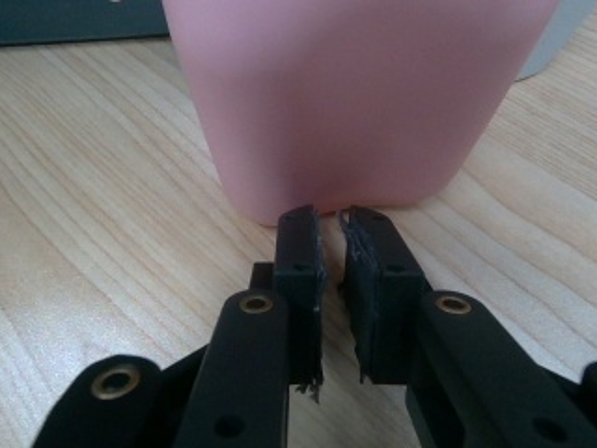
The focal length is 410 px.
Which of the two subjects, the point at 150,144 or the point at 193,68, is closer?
the point at 193,68

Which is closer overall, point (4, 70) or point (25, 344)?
point (25, 344)

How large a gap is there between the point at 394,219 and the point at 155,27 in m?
0.120

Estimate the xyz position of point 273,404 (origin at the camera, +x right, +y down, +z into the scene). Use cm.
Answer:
(-0.3, 2.2, 5.0)

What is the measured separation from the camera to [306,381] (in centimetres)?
7.8

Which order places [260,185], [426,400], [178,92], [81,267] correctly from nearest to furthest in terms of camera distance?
[426,400] → [260,185] → [81,267] → [178,92]

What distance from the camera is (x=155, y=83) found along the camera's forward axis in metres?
0.148

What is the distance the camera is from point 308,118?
3.19 inches

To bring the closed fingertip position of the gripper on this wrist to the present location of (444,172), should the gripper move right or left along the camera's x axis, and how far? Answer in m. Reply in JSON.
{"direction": "right", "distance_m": 0.032}

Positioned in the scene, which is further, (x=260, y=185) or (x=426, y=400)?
(x=260, y=185)

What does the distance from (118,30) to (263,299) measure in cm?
14.2

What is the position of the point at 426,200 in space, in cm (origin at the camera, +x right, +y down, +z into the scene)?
(3.8, -0.7, 12.3)

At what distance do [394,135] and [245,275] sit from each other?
55mm

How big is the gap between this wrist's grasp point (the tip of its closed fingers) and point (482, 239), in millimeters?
46

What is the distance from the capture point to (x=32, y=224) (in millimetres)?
123

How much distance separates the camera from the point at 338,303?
0.094 meters

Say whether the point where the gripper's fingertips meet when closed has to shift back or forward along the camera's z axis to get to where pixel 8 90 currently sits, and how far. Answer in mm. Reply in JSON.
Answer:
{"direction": "forward", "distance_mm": 36}

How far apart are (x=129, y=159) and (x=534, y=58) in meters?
0.144

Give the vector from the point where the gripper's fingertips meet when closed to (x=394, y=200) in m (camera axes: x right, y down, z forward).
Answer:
(0.021, -0.013, 0.004)

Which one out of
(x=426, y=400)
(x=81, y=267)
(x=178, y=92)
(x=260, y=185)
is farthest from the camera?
(x=178, y=92)

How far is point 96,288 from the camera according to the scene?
0.113m

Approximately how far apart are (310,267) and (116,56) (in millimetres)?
130

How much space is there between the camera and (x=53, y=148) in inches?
5.34

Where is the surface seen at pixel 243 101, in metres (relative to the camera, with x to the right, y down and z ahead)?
(-0.010, -0.023, 0.075)

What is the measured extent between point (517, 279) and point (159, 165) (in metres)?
0.112

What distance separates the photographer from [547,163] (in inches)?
5.06

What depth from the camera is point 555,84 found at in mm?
143
